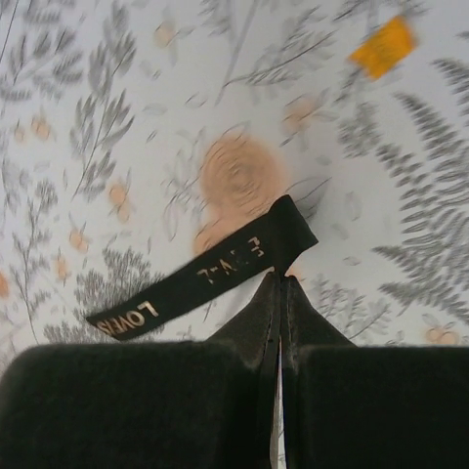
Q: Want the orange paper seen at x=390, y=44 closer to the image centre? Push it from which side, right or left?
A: right
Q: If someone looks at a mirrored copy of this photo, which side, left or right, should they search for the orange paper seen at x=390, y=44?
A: left
